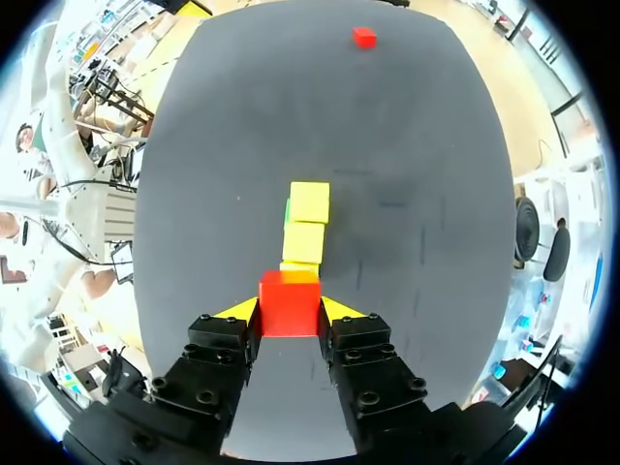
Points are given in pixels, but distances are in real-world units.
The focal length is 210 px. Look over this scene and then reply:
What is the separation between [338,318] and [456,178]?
0.881 ft

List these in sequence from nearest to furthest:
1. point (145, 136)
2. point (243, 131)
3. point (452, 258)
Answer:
point (452, 258) → point (243, 131) → point (145, 136)

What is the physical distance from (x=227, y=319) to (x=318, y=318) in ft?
0.145

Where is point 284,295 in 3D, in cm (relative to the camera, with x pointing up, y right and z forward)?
(-3.3, -0.6, 9.3)

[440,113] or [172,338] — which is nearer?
[440,113]

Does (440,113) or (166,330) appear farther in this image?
(166,330)

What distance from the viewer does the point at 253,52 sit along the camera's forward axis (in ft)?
0.887

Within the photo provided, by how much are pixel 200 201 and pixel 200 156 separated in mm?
70

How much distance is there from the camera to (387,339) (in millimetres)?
66

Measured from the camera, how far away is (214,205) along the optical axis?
0.867 ft

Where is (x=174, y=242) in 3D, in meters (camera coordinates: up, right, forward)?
(-0.026, -0.185, 0.273)

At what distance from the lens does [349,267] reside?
23.6cm

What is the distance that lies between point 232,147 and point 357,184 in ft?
0.578

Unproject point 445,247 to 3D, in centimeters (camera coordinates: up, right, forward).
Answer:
(-2.9, 19.5, 21.7)

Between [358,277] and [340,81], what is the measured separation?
277mm

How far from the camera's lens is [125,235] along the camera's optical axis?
0.488 metres

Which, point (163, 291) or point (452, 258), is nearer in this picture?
point (452, 258)

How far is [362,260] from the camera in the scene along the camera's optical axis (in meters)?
0.234

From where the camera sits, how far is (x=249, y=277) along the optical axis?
253 millimetres

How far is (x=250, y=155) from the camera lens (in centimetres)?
25.9

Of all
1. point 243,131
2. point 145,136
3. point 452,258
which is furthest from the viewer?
point 145,136

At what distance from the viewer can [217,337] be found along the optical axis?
6.4cm

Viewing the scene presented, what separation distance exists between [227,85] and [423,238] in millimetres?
379
